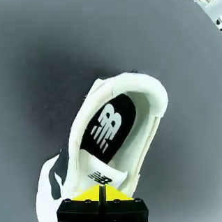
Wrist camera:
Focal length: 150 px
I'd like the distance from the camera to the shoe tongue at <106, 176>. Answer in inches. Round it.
5 inches

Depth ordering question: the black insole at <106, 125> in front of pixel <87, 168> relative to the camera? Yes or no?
no

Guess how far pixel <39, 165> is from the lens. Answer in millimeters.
211 millimeters

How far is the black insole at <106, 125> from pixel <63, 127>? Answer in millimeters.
76 millimeters

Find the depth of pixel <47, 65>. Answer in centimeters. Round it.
21 centimeters

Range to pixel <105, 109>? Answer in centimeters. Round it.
18 centimeters

